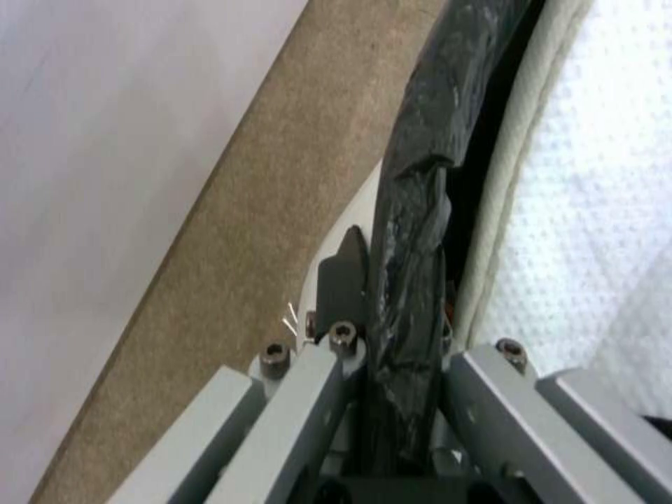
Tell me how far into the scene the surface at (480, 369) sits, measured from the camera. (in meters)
0.081 meters

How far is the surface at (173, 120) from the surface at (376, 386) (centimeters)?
35.6 centimeters

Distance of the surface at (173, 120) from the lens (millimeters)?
362 millimeters

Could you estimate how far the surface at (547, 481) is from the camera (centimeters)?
6.2 centimeters

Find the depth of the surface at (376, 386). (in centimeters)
8.5 centimeters

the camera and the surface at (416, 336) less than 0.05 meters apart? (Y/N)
N

